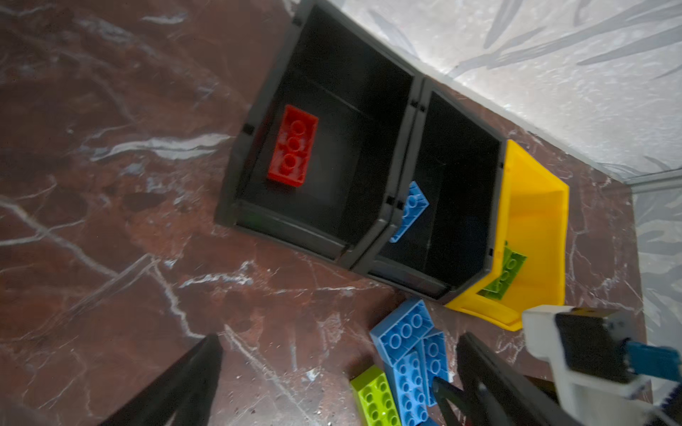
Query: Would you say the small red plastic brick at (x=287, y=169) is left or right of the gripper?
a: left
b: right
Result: a
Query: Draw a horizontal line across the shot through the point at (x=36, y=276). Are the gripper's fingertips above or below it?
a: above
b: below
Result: b
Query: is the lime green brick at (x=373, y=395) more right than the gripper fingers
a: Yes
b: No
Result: a
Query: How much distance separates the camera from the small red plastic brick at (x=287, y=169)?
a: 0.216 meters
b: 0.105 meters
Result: a
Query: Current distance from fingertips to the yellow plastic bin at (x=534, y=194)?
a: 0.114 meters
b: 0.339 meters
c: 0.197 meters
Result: b
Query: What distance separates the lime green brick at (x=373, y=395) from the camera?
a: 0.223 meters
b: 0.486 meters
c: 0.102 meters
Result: a
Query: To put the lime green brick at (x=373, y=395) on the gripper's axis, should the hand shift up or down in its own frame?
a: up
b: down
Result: b
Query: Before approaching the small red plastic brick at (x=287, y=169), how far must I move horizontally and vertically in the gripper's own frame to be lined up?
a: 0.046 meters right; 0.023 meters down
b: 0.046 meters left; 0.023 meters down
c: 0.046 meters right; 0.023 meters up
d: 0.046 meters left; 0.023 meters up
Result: d
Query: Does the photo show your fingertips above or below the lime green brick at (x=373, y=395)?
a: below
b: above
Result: b
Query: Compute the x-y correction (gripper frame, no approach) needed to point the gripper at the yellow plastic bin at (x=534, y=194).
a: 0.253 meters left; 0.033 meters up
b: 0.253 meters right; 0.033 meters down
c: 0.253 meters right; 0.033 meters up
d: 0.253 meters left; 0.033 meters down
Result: b
